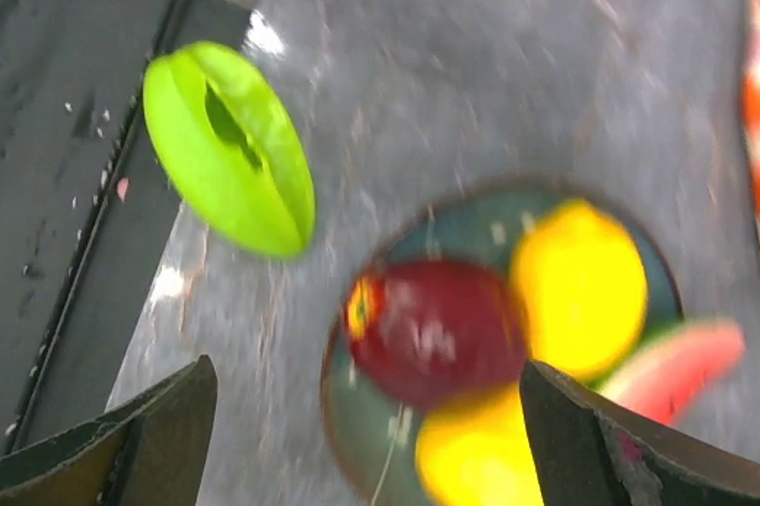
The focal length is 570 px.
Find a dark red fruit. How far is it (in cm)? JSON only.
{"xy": [436, 330], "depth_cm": 23.5}
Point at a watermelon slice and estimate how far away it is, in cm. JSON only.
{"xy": [671, 368], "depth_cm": 29.9}
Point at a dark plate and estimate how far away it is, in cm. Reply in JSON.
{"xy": [347, 426], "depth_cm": 30.3}
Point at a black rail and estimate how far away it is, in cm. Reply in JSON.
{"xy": [41, 169], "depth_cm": 25.9}
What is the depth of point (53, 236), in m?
0.27
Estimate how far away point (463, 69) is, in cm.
29.2
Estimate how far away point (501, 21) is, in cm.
29.1
